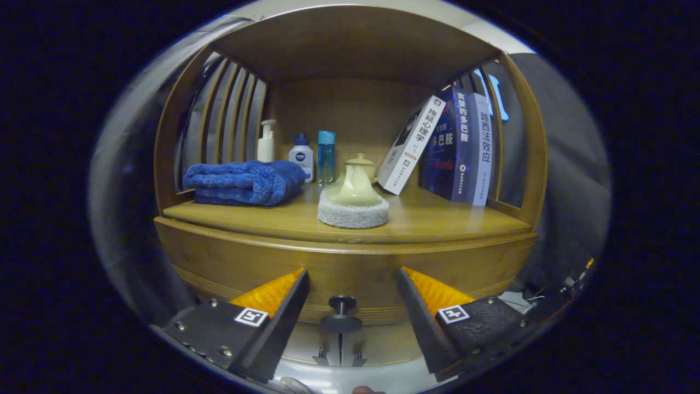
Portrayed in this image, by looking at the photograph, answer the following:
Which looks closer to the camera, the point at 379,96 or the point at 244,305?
the point at 244,305

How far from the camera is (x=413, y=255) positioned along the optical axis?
0.139 m

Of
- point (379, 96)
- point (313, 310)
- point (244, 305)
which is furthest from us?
point (379, 96)

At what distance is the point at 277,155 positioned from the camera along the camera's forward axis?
0.471 metres

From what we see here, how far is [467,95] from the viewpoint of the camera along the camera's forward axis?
0.235m

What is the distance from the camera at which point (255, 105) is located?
0.383 metres

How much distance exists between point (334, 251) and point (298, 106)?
497 millimetres

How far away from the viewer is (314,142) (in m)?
0.461

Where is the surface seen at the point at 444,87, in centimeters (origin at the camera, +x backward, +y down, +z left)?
(-37.2, -40.3, -26.8)

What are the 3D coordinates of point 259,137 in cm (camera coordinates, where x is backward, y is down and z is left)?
(-41.9, -21.5, 26.8)

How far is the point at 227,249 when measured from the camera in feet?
0.448

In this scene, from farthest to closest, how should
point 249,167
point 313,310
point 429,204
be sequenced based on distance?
1. point 429,204
2. point 249,167
3. point 313,310

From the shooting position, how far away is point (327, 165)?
0.403 metres

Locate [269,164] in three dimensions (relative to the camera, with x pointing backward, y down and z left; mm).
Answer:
(-258, -74, 138)

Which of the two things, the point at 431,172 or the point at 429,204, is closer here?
the point at 429,204

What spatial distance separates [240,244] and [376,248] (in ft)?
0.401

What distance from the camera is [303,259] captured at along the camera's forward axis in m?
0.138

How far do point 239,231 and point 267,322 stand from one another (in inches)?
4.73

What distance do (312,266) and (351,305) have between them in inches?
2.23

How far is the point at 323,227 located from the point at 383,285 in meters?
0.083

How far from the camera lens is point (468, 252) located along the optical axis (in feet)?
0.466

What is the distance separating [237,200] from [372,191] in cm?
17.9

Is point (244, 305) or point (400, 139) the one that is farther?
point (400, 139)
